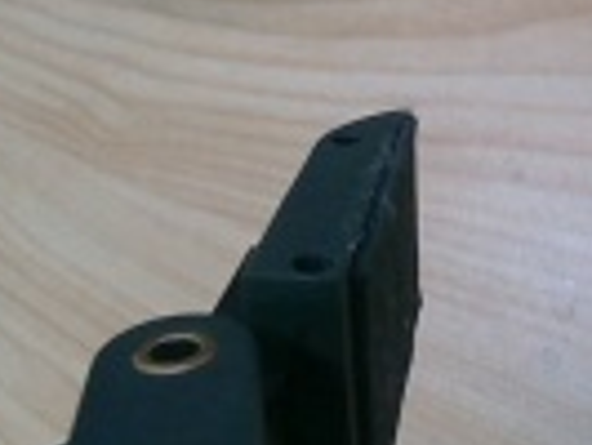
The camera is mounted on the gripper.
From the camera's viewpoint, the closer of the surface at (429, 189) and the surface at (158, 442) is the surface at (158, 442).
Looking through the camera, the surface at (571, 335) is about 6.4 inches away.
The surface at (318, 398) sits 3.1 inches from the camera.
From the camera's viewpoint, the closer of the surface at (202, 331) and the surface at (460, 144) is the surface at (202, 331).
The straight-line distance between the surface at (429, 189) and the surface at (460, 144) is 0.5 inches.
